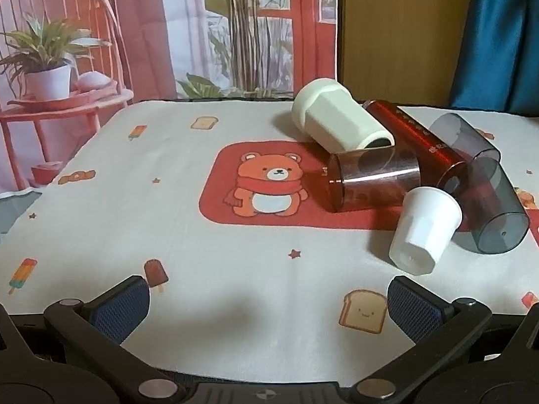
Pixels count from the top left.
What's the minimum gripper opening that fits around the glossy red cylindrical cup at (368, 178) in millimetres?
66
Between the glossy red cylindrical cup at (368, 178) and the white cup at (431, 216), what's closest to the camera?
white cup
